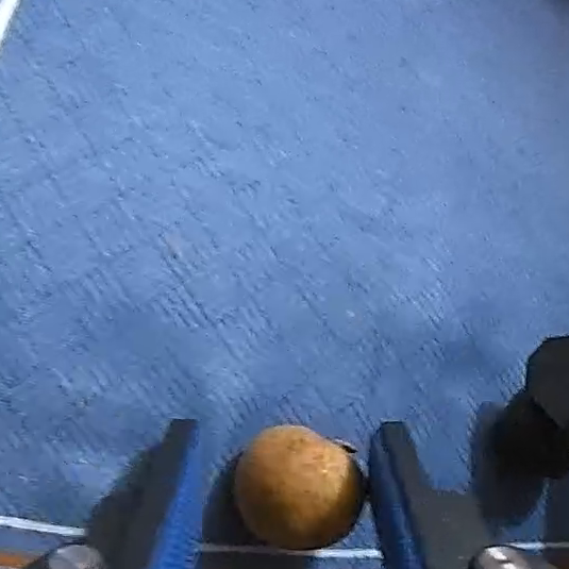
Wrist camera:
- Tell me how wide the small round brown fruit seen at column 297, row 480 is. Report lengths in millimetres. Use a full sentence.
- The estimated width of the small round brown fruit seen at column 297, row 480 is 26 mm.
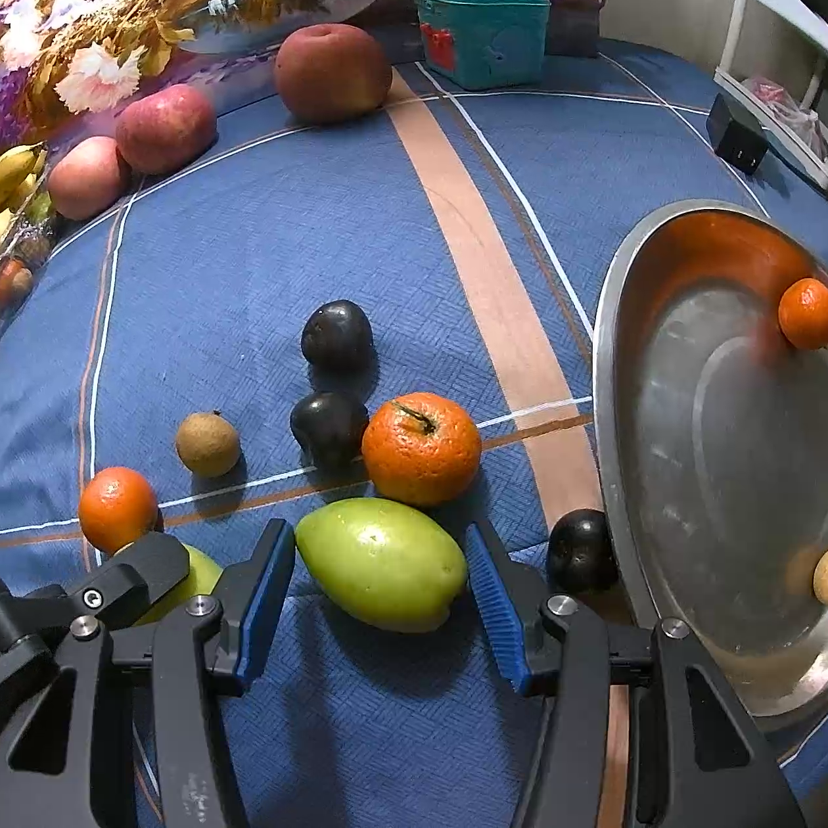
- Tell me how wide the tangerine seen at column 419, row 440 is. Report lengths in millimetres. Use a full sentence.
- The estimated width of the tangerine seen at column 419, row 440 is 36 mm.
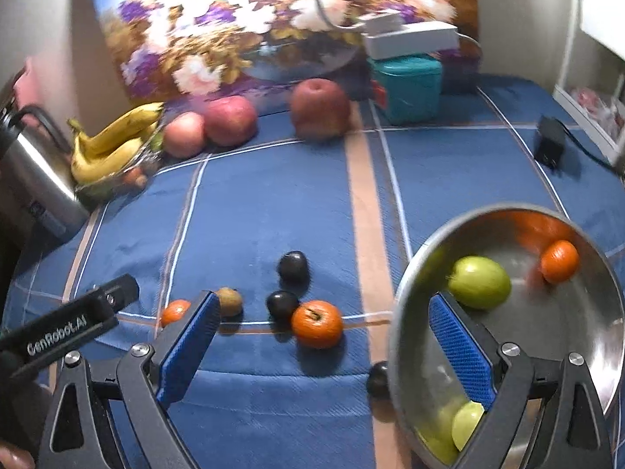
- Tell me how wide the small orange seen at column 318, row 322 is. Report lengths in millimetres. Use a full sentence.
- The estimated width of the small orange seen at column 318, row 322 is 37 mm.
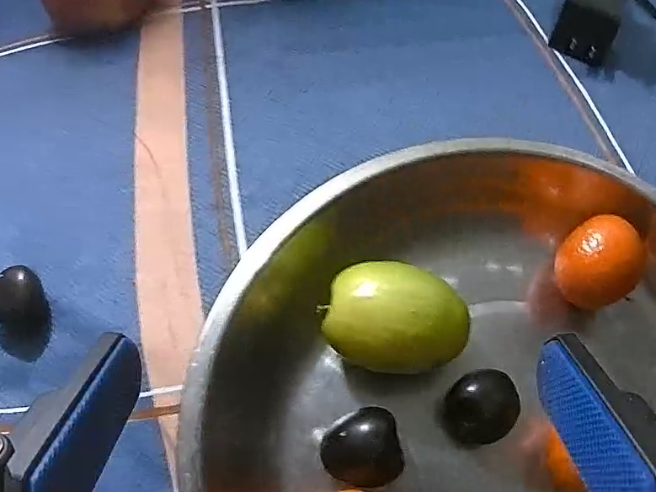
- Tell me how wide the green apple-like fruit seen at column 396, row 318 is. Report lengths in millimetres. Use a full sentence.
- The estimated width of the green apple-like fruit seen at column 396, row 318 is 49 mm.
